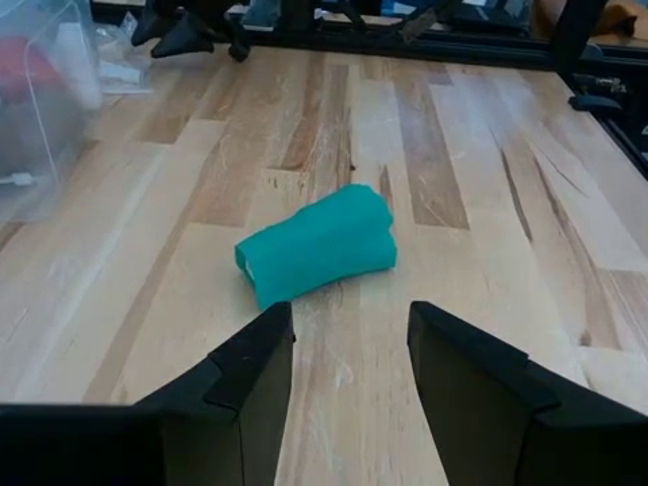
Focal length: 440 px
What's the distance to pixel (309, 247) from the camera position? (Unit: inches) It's roughly 11.3 inches from the lens.
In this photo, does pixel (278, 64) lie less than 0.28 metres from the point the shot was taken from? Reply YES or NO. NO
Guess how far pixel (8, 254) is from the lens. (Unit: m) 0.307 metres, roughly.
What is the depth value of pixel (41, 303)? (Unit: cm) It's 27.8 centimetres away.
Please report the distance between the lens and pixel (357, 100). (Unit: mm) Approximately 550 millimetres.
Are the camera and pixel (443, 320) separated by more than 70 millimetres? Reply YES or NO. YES
